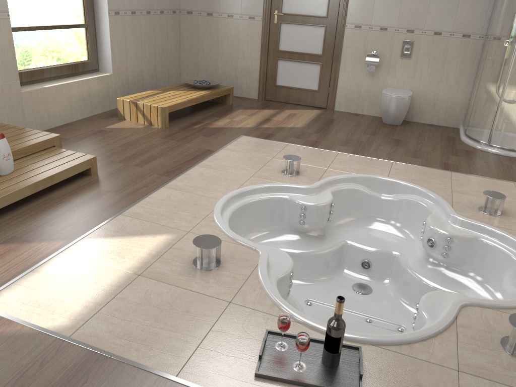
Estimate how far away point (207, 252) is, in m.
2.29
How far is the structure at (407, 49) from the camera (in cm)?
525.4
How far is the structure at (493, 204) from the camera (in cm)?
318.5
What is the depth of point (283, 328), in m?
1.77
